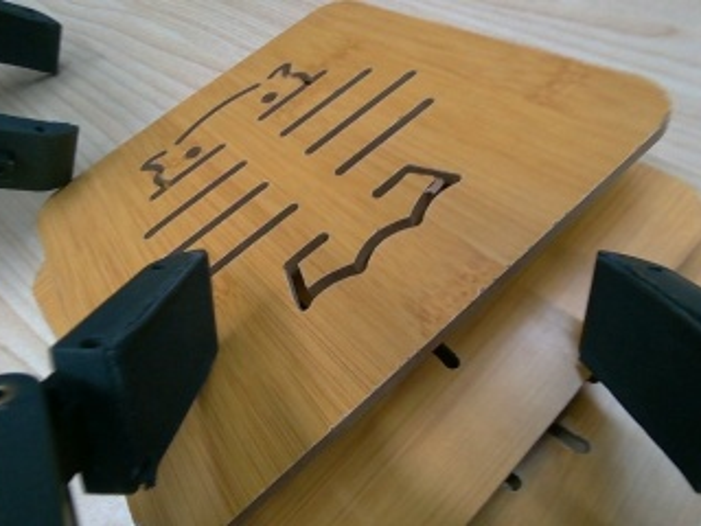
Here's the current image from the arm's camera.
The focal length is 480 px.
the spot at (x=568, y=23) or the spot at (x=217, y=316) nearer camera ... spot at (x=217, y=316)
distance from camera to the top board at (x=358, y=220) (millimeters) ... 107
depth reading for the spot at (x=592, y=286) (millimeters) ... 87
